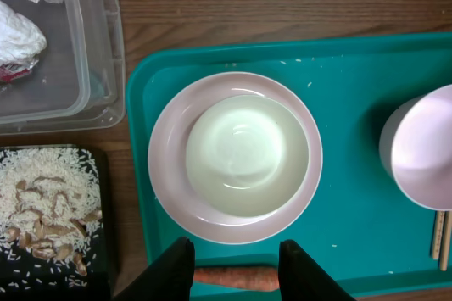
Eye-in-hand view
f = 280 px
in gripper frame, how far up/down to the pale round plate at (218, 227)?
down: 141 mm

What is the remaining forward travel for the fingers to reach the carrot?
~148 mm

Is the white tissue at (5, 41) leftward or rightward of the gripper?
left

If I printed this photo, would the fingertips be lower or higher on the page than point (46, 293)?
higher

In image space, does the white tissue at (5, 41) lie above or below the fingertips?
above

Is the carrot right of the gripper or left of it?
right

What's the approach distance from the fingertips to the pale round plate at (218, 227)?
~173 mm

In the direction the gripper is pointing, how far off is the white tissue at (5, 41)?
~201 mm

